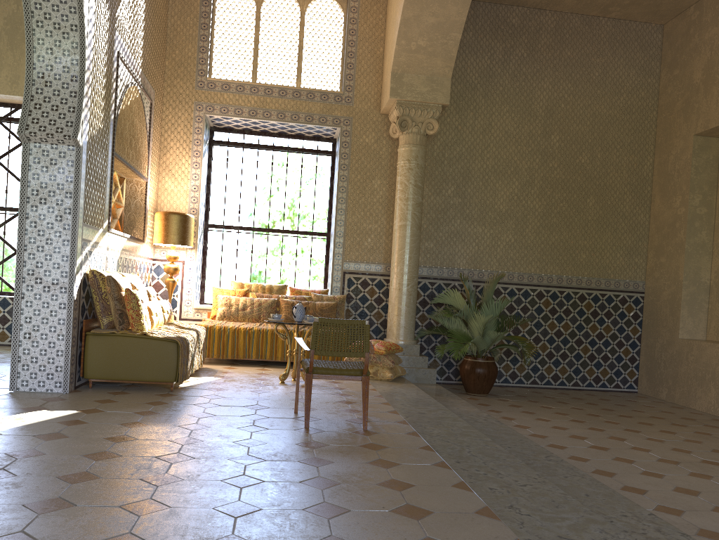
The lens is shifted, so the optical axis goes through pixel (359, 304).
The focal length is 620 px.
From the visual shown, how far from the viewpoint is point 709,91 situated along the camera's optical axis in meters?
12.4

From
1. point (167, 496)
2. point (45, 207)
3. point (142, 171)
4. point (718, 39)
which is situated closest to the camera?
point (167, 496)

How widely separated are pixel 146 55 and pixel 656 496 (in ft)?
34.2

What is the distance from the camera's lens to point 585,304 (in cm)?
1398

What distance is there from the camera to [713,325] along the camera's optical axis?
12.8m

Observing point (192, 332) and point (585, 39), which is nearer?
point (192, 332)

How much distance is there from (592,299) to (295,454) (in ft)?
33.8

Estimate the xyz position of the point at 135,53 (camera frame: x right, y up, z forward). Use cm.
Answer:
(-370, 413, 1024)

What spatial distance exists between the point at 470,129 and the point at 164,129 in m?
6.47

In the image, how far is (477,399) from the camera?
11868mm

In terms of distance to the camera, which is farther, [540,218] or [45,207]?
[540,218]

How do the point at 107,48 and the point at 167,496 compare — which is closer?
the point at 167,496

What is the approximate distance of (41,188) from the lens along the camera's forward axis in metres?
7.73

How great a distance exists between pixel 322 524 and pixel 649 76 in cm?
1379

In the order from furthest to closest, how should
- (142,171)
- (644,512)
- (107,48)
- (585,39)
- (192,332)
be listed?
1. (585,39)
2. (142,171)
3. (192,332)
4. (107,48)
5. (644,512)

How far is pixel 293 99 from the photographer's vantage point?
513 inches

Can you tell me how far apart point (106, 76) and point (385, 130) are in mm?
6176

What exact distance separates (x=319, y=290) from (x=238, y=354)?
2347 millimetres

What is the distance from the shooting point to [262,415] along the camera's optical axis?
7.29 metres

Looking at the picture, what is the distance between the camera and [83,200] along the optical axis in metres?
8.04

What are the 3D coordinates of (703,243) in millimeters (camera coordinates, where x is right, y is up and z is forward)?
(7132, 1265, 12875)

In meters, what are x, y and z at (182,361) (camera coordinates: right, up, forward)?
(-2.40, -0.76, 8.41)

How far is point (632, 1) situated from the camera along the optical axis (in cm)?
1309
